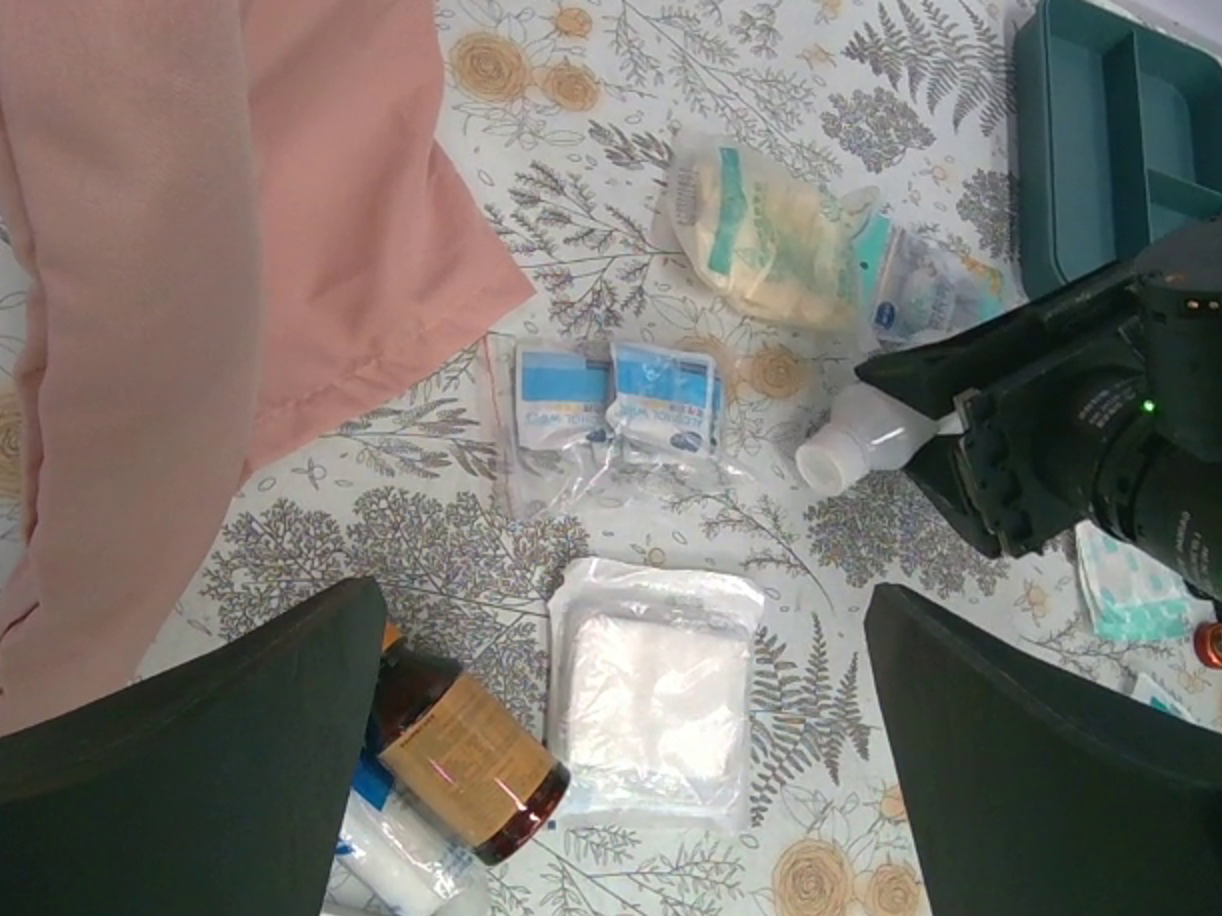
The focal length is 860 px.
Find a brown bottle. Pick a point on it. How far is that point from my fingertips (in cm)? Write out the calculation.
Where the fingertips would meet: pixel (627, 598), depth ~ 14.9 cm
Brown bottle: pixel (457, 749), depth ~ 29.9 cm
Forward = object depth - fingertip depth = 29.9 - 14.9 = 15.0 cm
Right of the fingertips ~ -6.2 cm
Down from the fingertips ~ 7.2 cm
Straight-line distance = sqrt(forward**2 + right**2 + down**2) = sqrt(15.0**2 + (-6.2)**2 + 7.2**2) = 17.8 cm
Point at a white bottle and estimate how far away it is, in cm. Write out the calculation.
Location: (875, 435)
Opposite edges: (830, 411), (888, 469)
Apparent size = sqrt((888 - 830)**2 + (469 - 411)**2) = 82 px
True size ~ 3.8 cm
Depth = focal length * true size / apparent size = 860 * 3.8 / 82 = 39.9 cm
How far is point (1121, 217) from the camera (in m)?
0.528
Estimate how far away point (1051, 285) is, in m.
0.476
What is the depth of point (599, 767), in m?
0.342
